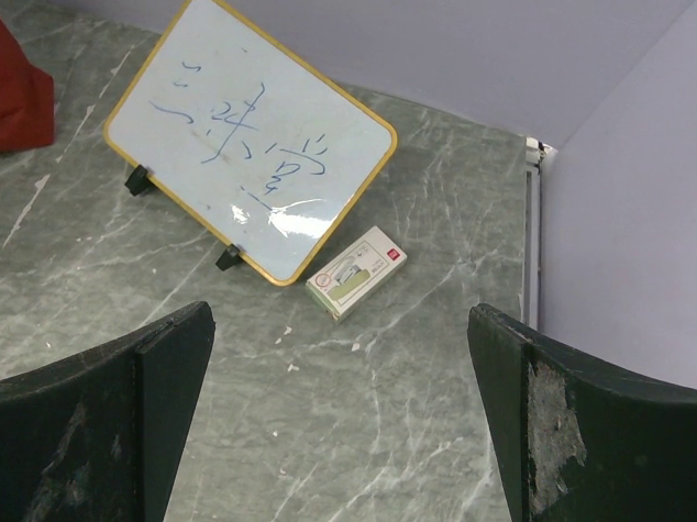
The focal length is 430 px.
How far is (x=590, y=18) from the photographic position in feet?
1.597

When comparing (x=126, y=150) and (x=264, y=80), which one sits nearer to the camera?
(x=264, y=80)

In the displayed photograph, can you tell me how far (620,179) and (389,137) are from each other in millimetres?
275

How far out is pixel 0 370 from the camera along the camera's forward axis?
425mm

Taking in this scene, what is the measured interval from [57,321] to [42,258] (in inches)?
3.03

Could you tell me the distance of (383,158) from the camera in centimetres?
45.2

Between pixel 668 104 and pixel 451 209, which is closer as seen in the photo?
pixel 668 104

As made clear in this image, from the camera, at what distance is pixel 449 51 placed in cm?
56.9

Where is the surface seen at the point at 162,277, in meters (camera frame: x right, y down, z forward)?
(-0.208, 0.018, 0.487)

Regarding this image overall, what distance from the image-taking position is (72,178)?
1.706 ft

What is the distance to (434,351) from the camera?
0.498m

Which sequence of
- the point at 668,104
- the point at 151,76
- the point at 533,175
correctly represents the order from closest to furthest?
the point at 668,104
the point at 151,76
the point at 533,175

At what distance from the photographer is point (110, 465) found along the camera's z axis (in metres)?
0.086

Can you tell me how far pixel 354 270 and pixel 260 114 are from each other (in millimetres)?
202

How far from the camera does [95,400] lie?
0.262 ft

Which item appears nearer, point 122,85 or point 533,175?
point 122,85

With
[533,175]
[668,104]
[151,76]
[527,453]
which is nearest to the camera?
[527,453]

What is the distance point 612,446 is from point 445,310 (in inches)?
18.12

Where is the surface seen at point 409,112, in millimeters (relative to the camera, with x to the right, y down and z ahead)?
(92, -224, 647)

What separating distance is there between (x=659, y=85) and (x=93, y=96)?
690mm

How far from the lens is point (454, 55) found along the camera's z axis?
572 mm

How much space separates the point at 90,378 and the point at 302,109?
431 mm

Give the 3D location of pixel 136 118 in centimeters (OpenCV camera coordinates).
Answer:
(-24.7, -16.7, 50.5)
